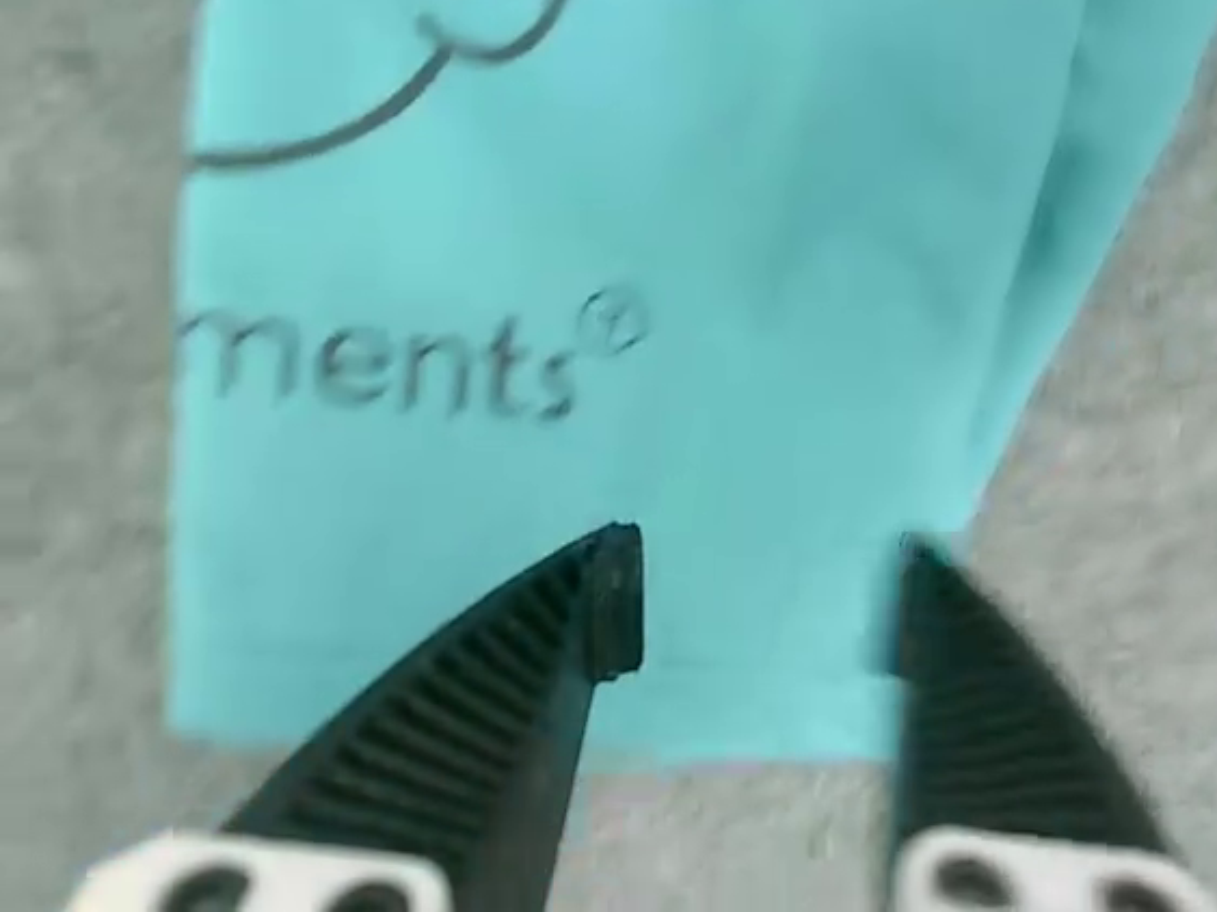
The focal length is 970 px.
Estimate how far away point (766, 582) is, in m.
0.203
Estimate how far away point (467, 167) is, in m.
0.175
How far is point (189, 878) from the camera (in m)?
0.073
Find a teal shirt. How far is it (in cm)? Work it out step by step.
Location: (604, 262)
Endpoints: (178, 294), (1064, 334)
Span in pixels = √((1064 - 178)² + (334 - 294)²) = 887 px
Physical span ≈ 16.9 cm
Distance = focal length · physical span / span in pixels = 970 · 16.9 / 887 = 18.5 cm
